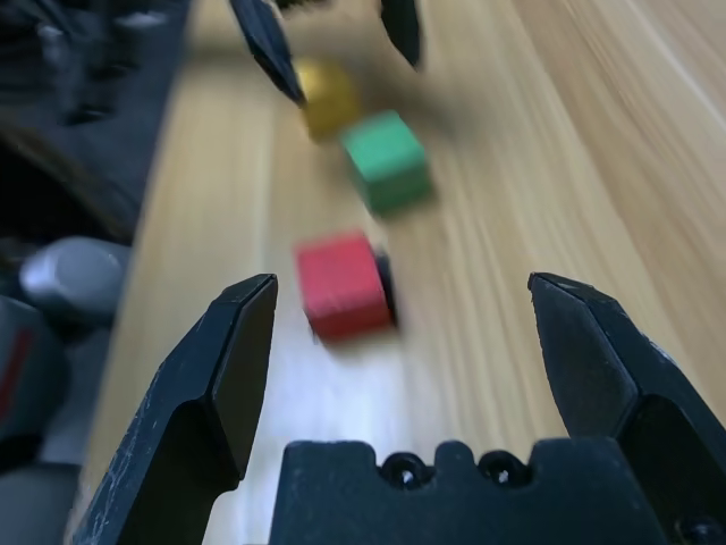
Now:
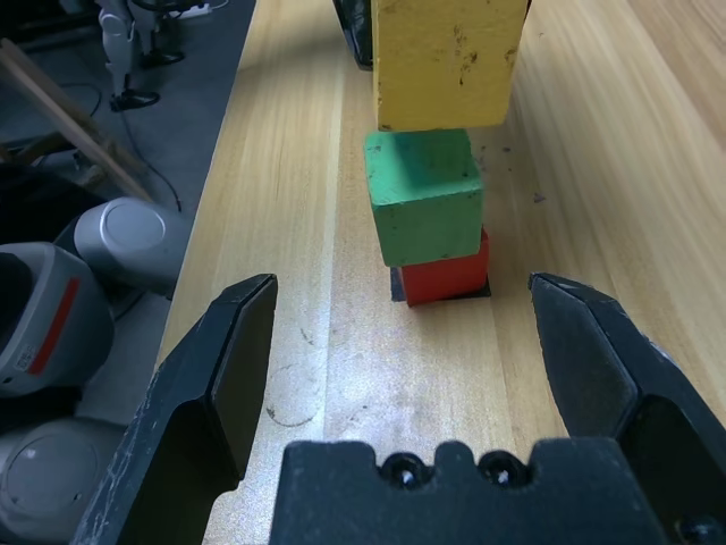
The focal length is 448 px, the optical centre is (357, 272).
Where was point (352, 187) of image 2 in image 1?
[280, 231]
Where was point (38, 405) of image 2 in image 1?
out of view
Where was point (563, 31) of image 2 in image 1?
[473, 62]
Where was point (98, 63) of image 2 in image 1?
[44, 78]
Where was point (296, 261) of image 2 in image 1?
hidden
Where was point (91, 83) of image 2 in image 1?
[39, 100]
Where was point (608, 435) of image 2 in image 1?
on the gripper
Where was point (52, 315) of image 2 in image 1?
[6, 365]
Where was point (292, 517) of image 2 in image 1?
on the gripper
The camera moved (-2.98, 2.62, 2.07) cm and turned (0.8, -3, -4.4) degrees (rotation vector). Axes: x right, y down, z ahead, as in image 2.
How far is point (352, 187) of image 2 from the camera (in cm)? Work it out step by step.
Same point in image 1: (280, 231)
Lens distortion: small
Corrected for the turn = (280, 231) rotated by (-0.8, 3, 4.4) degrees = (307, 233)
Disparity in y = 233 - 187 = 46 px
Pixels from centre = 233 - 272 = -39 px
Depth = (focal length * move down - pixels from centre * move ahead) / disparity = (448 * 2.62 - (-39) * 2.07) / 46 = (1173.76 - (-80.73)) / 46 = 1254.49 / 46 = 27.3 cm
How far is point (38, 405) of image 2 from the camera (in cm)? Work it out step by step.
Same point in image 1: out of view, so can't triangulate
Depth by eye ~ 36.9 cm
